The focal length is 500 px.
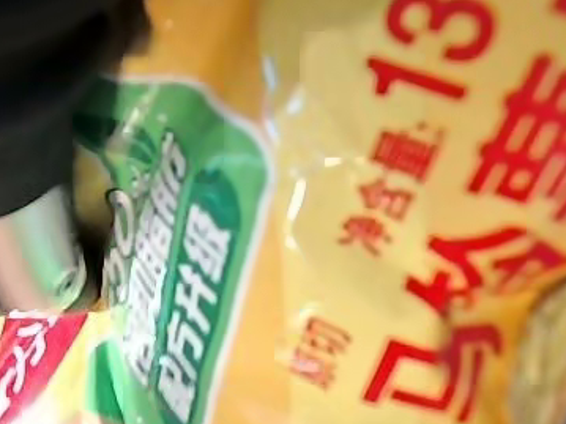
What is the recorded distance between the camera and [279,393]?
6.4 centimetres

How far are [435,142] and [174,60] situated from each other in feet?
0.107

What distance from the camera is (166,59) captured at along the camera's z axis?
6.1 cm

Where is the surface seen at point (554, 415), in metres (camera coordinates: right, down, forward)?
(0.033, 0.025, 0.070)

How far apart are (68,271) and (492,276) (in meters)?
0.063

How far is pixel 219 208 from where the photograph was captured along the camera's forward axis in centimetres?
6.2

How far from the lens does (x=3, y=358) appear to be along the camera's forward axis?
99 mm

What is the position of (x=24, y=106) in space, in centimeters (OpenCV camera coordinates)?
(-3.1, -1.3, 5.5)

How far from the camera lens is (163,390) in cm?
7.3

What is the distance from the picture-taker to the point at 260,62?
2.27 inches

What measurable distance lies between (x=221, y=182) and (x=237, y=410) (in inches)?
1.17

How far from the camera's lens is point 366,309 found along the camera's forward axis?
0.196ft

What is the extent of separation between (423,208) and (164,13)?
3.9 cm

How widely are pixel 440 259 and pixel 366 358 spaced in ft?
0.046

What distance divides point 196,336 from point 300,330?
15 millimetres

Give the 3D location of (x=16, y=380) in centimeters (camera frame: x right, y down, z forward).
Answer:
(-5.3, 3.4, 9.5)

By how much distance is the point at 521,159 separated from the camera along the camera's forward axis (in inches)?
2.24

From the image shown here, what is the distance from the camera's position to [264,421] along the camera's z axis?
0.065 m
